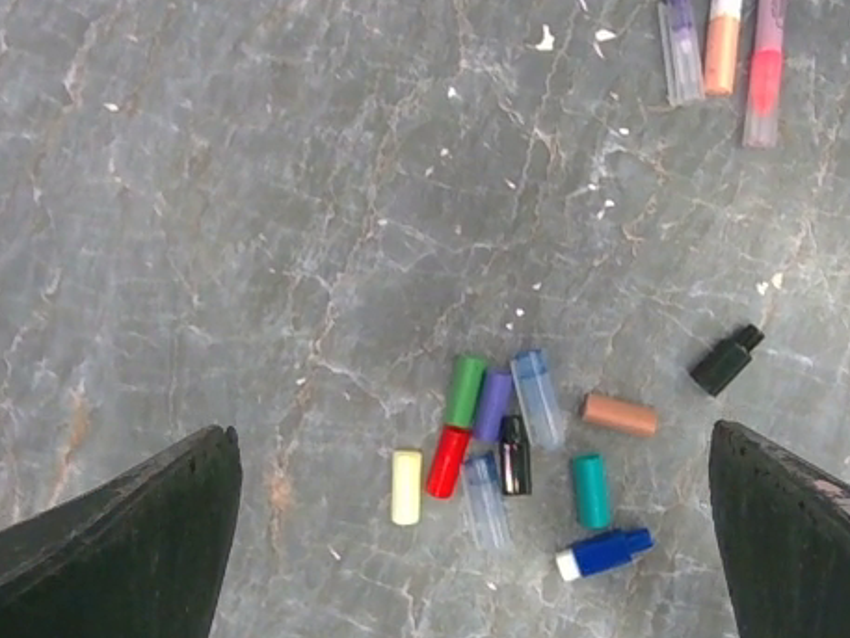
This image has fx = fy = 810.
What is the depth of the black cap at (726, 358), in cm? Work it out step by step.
Real size ≈ 3.4 cm
Edge pixels: (700, 385), (758, 328)
Apparent size = √((758 - 700)² + (385 - 328)²) = 81 px
Distance from the camera = focal length · real size / apparent size = 810 · 3.4 / 81 = 34.0 cm
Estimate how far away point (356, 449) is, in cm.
36.0
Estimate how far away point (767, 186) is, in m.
0.342
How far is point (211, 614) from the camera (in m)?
0.132
